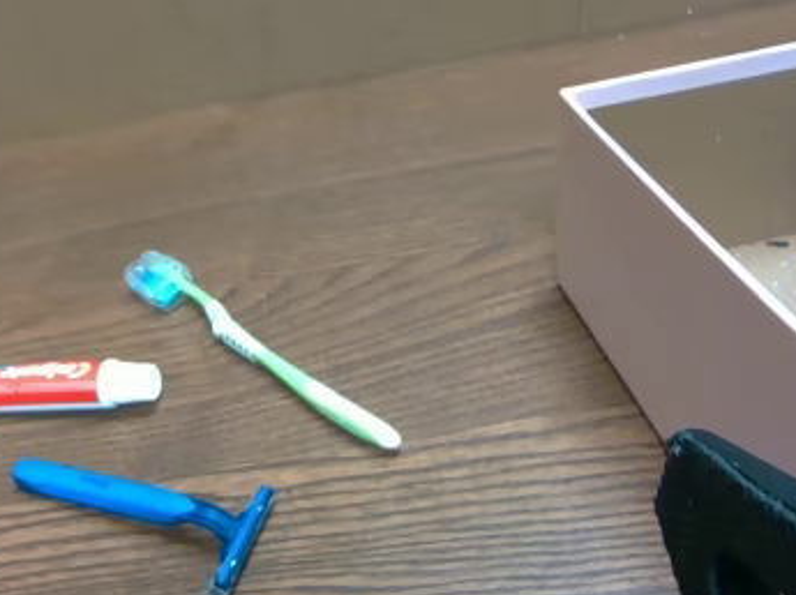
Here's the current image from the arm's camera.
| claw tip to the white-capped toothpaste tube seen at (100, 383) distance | 26.1 centimetres. |
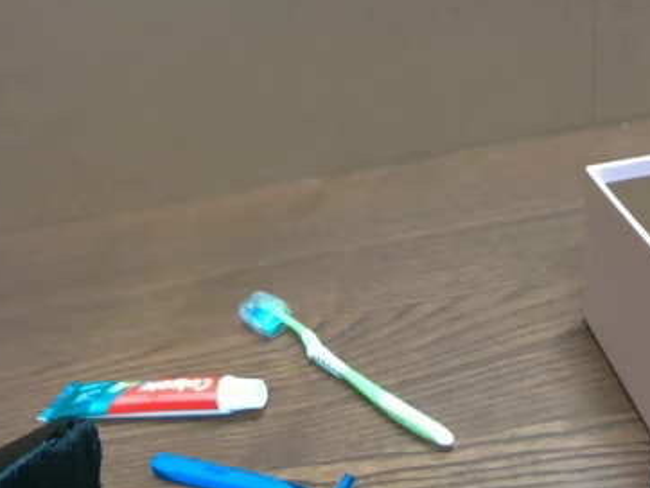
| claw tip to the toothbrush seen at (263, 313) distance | 32.1 centimetres. |
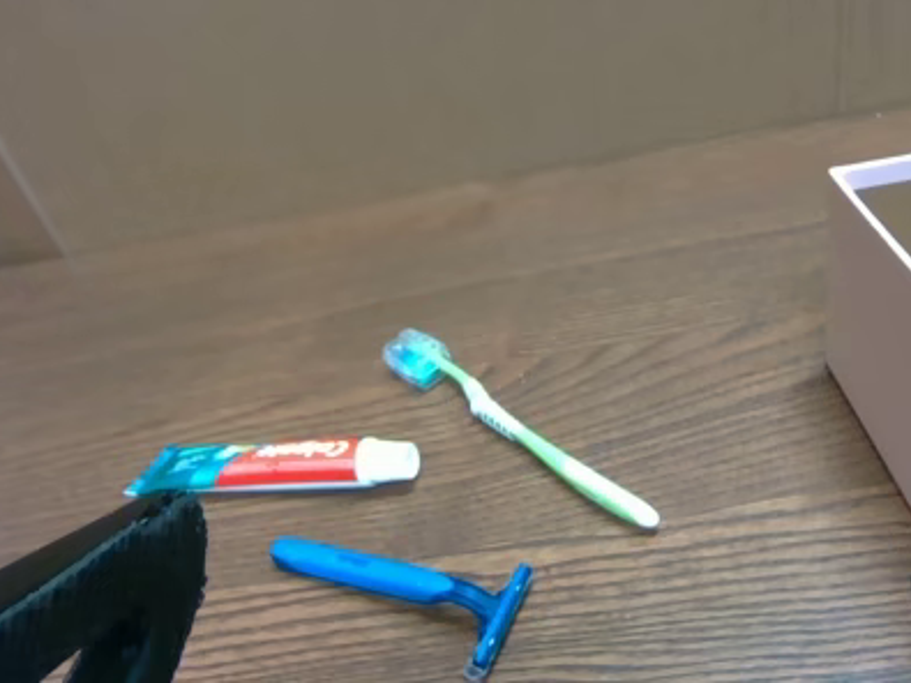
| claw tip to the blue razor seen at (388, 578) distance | 21.3 centimetres. |
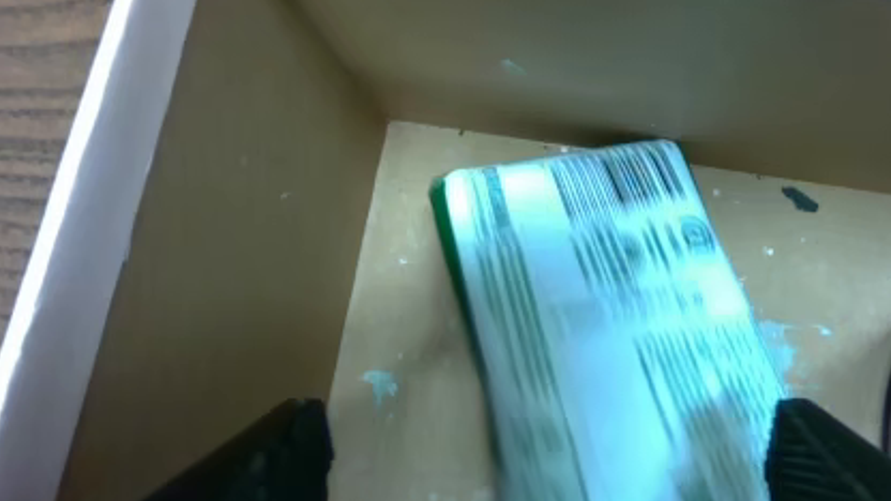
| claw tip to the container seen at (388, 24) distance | 7.2 centimetres. |
